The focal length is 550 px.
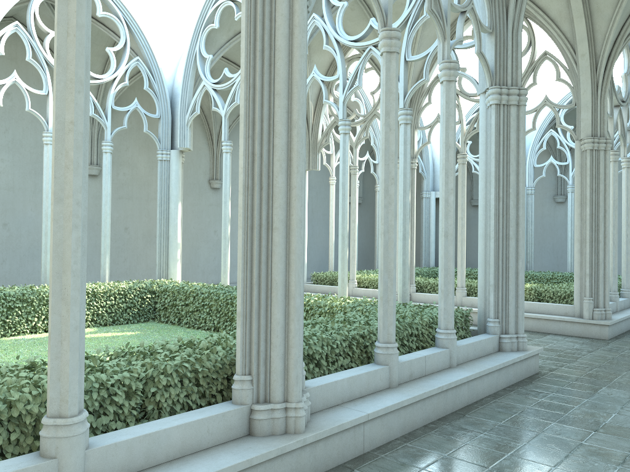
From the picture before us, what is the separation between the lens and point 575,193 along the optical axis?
11.5 metres

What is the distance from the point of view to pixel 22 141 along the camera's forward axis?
1486 cm

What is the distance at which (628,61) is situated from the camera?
45.5 feet

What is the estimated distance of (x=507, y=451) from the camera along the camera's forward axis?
483 cm

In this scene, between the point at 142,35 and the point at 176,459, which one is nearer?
the point at 176,459

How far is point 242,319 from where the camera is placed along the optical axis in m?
4.19

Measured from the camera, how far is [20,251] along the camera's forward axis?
1483cm

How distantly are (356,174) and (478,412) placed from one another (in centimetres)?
1021

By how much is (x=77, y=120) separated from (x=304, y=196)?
1.75 meters

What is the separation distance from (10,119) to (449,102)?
12750 mm

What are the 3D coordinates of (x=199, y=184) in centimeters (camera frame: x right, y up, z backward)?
(-409, 181, -1922)

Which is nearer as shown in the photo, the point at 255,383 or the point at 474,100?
the point at 255,383

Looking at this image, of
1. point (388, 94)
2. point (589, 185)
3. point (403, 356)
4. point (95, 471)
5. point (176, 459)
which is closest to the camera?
point (95, 471)

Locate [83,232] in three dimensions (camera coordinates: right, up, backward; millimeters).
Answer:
(-1377, 20, -3251)

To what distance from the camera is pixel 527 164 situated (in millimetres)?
20564

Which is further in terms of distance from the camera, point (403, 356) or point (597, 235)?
point (597, 235)

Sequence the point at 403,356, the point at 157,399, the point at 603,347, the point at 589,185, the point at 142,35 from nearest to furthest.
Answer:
the point at 157,399 → the point at 403,356 → the point at 603,347 → the point at 589,185 → the point at 142,35

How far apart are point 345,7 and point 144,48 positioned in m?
5.55

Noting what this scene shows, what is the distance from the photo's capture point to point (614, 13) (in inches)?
416

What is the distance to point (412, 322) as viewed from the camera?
6.74m

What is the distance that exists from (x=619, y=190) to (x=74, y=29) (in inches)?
932

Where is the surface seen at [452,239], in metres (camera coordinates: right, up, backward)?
(1.66, -0.05, -6.59)

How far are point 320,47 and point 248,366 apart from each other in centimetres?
1284
